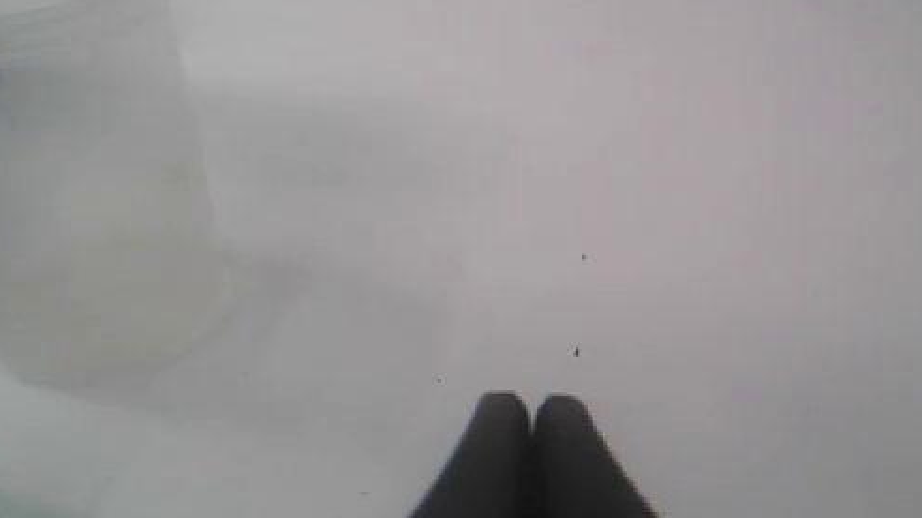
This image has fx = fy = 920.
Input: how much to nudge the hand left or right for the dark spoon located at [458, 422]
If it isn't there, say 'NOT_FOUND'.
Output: NOT_FOUND
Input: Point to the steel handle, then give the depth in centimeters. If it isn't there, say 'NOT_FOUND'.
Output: NOT_FOUND
Input: How distant is the frosted container located at [61, 151] from the gripper fingertips? If it isn't there, say 'NOT_FOUND'.
Output: Around 20.2 cm
